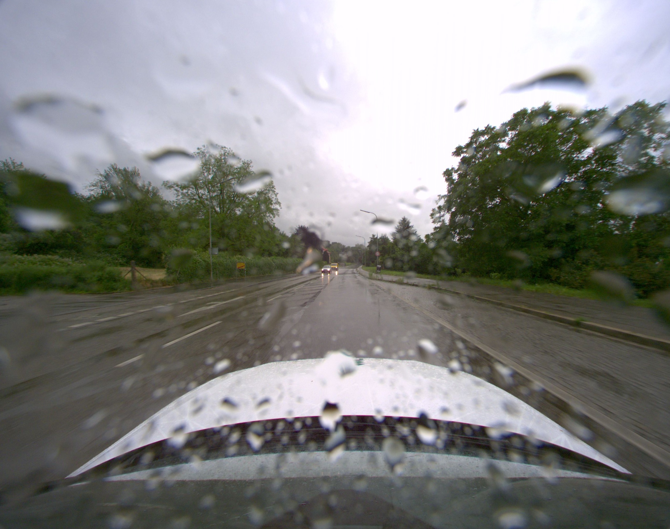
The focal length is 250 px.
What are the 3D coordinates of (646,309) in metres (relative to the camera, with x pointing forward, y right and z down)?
(6.67, 8.17, 1.23)

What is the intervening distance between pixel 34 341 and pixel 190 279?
15601 millimetres

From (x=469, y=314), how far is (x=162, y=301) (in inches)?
442

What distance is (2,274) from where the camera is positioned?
13756mm

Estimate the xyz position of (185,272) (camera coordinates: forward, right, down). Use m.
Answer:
(18.82, -11.58, 0.69)

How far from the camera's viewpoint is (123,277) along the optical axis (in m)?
14.6

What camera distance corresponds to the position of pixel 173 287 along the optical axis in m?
17.8

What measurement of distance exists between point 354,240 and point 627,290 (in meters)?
27.0

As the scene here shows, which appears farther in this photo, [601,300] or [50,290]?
[50,290]

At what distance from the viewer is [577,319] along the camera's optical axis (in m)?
6.09

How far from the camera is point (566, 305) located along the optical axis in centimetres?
769

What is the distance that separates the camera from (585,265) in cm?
1265

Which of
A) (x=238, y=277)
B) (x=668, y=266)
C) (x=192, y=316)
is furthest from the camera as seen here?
(x=238, y=277)

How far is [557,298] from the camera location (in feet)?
29.4

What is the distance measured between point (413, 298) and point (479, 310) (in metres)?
2.99

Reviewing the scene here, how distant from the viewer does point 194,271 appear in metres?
19.9

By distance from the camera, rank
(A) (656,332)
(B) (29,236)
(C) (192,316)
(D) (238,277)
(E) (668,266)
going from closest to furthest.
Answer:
1. (A) (656,332)
2. (C) (192,316)
3. (E) (668,266)
4. (D) (238,277)
5. (B) (29,236)

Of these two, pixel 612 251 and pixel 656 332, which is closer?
pixel 656 332

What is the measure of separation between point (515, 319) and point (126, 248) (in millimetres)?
59155

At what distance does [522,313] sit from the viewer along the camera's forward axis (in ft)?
24.6

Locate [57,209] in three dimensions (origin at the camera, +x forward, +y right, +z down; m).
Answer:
(46.13, -51.99, -9.78)

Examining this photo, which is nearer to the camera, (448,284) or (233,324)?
(233,324)

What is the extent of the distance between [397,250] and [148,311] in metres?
32.9
